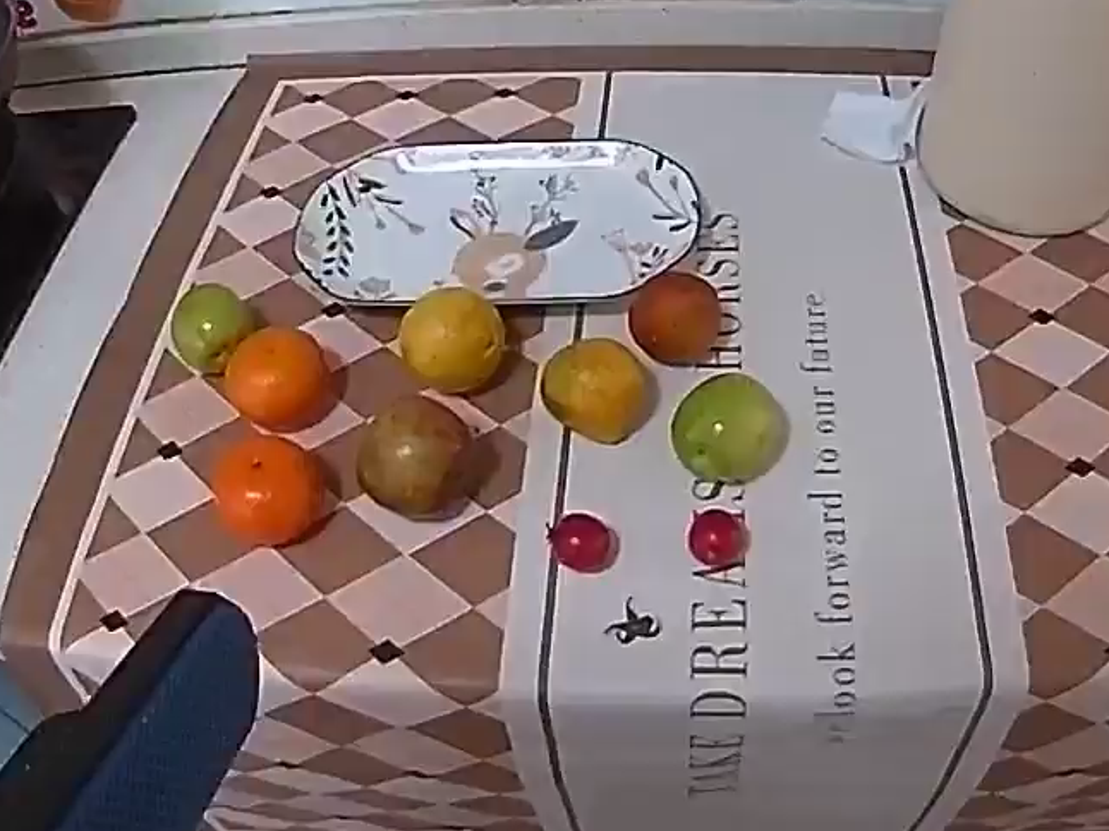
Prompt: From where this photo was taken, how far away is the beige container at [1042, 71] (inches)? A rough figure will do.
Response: Depth: 25 in.

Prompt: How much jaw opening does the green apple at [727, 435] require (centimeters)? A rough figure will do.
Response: Something like 6 cm.

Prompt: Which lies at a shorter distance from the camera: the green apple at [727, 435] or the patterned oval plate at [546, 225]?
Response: I'd say the green apple.

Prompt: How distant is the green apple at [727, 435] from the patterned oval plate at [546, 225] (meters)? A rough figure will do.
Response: Straight line: 0.23 m.

